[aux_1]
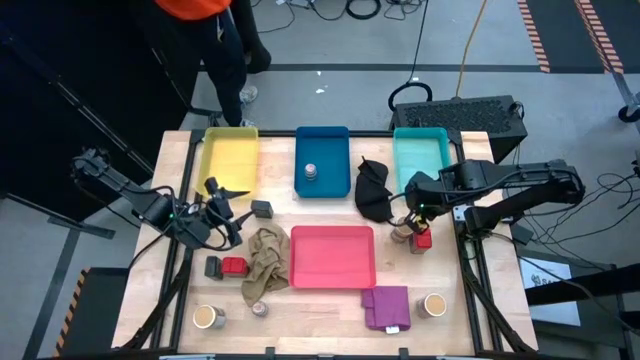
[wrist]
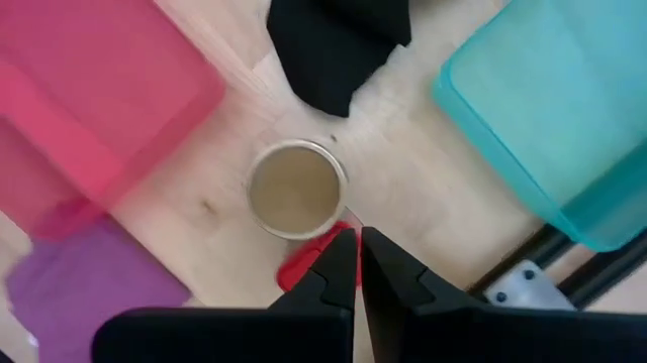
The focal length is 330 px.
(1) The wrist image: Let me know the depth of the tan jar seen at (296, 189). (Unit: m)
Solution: It's 0.186 metres away.
